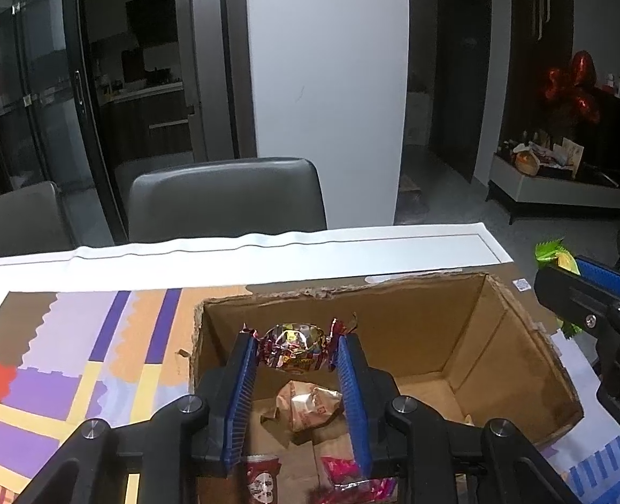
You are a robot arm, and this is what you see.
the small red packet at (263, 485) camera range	22.5 cm
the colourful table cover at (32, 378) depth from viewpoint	29.7 cm
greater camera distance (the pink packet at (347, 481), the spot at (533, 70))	The spot at (533, 70)
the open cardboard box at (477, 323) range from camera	26.1 cm
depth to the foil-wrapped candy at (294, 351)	11.6 cm
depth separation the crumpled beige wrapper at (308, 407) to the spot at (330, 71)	82.3 cm
